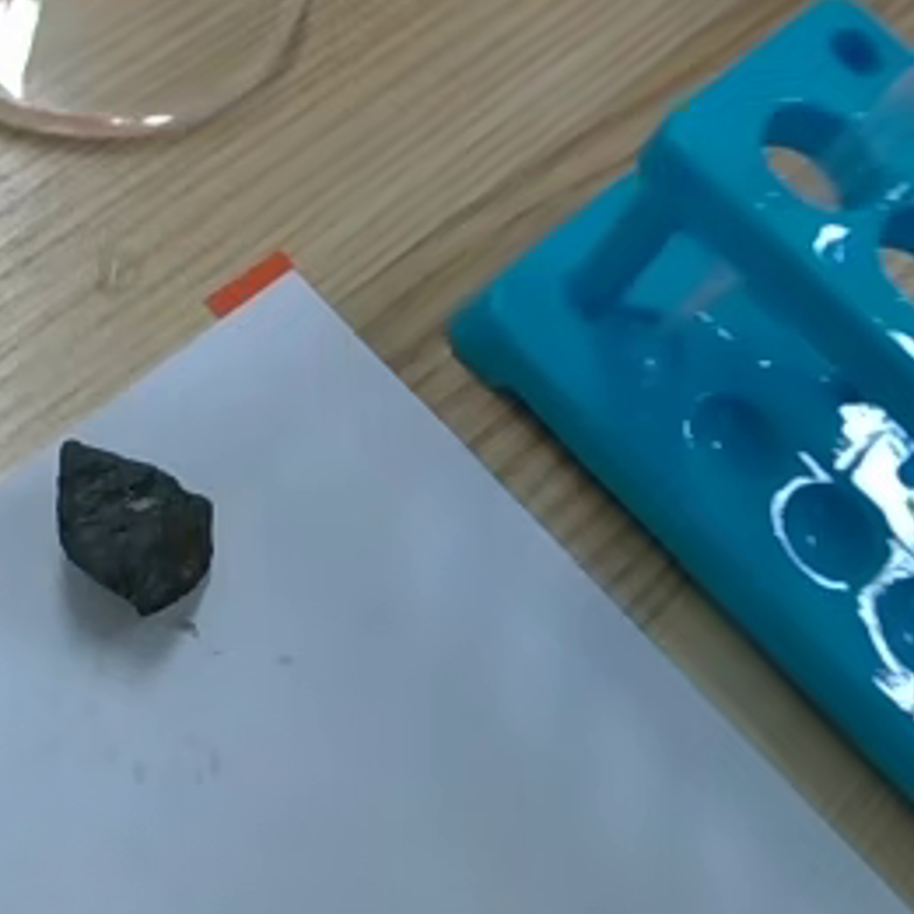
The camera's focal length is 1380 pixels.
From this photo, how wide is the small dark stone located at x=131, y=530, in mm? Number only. 19
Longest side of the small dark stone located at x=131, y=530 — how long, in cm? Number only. 2.7
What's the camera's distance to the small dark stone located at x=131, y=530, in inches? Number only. 8.2
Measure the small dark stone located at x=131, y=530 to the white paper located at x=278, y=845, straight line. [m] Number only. 0.052
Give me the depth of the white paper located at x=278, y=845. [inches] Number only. 8.2
